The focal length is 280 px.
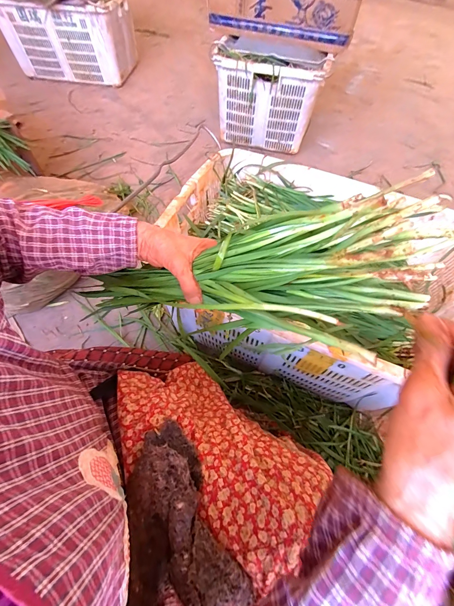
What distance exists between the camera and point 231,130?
136.3cm

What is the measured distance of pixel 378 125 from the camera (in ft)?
5.592

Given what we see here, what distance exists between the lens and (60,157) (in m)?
1.410

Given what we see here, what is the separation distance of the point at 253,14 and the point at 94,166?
0.945m

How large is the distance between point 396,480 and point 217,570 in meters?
0.235

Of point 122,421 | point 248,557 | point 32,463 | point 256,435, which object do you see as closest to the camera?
point 32,463

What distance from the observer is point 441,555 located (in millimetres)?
141

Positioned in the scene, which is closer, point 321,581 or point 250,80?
point 321,581

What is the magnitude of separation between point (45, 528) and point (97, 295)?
11.90 inches

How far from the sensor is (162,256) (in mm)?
332

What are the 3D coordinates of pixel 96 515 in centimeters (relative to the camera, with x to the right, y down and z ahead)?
(-8.6, 13.9, 18.2)

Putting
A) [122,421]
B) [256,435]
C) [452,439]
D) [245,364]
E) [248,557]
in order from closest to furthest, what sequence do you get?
1. [452,439]
2. [248,557]
3. [122,421]
4. [256,435]
5. [245,364]

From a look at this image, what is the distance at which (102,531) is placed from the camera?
0.174 meters

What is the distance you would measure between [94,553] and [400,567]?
16.3 cm

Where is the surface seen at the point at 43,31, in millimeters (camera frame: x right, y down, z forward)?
(-1047, -1546, 1578)

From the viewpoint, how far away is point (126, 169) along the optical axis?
1332 millimetres

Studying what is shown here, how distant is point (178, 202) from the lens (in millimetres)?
650

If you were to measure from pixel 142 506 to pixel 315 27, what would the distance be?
162.9 centimetres

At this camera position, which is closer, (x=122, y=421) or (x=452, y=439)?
(x=452, y=439)

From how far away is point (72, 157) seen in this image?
1.402 m

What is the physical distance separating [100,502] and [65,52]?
2358 millimetres

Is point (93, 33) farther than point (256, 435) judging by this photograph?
Yes

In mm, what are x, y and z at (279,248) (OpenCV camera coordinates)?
(48, -49, 250)
